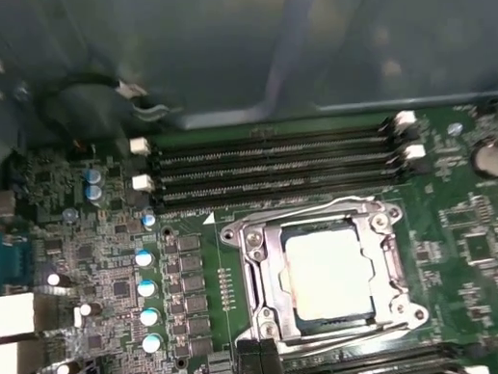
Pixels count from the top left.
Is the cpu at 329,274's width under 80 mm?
yes
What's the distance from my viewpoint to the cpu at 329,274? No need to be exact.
0.20 m
